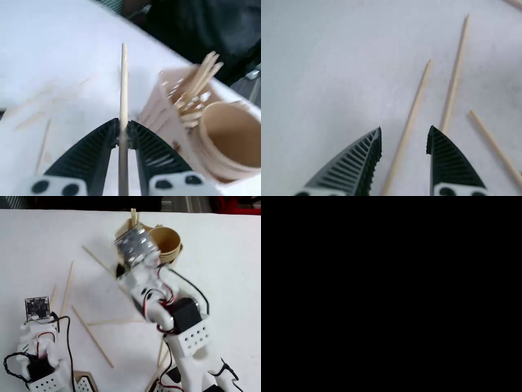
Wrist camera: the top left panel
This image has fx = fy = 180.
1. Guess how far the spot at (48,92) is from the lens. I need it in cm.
36.4 cm
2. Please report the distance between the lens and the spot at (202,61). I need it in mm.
760 mm
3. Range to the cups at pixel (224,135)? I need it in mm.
234 mm
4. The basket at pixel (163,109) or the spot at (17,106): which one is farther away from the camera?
the spot at (17,106)
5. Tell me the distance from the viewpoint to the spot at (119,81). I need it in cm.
41.1 cm
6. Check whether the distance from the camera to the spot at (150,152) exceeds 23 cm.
no
